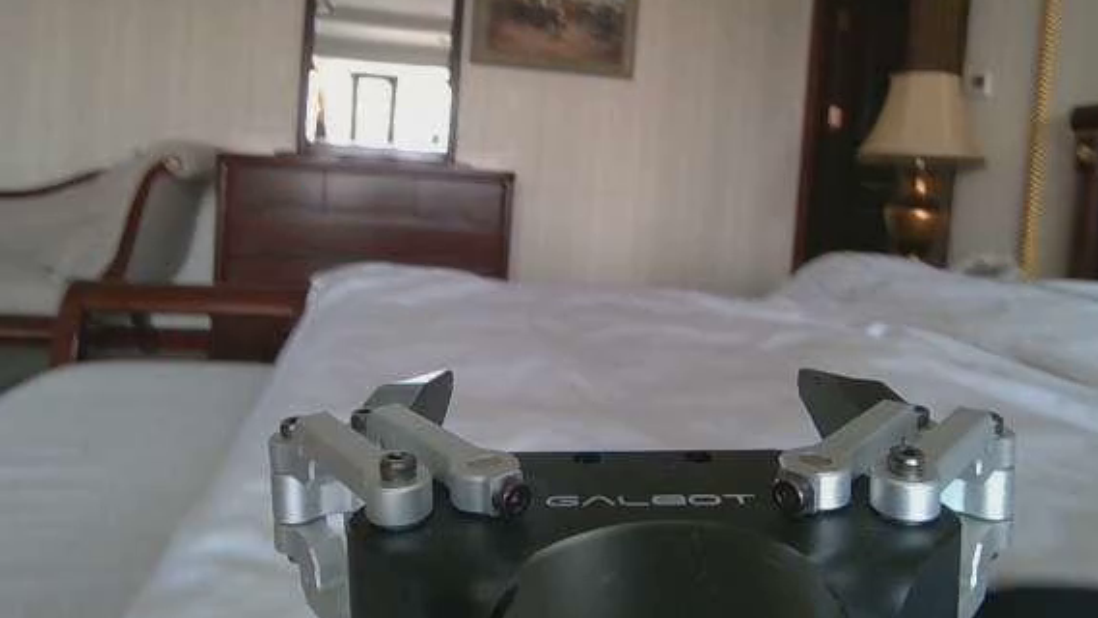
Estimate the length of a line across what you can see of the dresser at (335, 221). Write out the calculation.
True size ≈ 114.0 cm
Endpoints: (218, 218), (511, 226)
Size in the image = √((511 - 218)² + (226 - 218)²) = 293 px
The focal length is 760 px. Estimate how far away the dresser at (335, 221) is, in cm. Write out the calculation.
Distance = focal length × true size / size in the image = 760 × 114.0 / 293 = 295.7 cm
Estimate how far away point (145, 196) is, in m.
2.622
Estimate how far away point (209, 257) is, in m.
3.291
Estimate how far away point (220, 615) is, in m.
0.377
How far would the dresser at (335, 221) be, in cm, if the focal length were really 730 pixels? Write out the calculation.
Distance = focal length × true size / size in the image = 730 × 114.0 / 293 = 284.0 cm
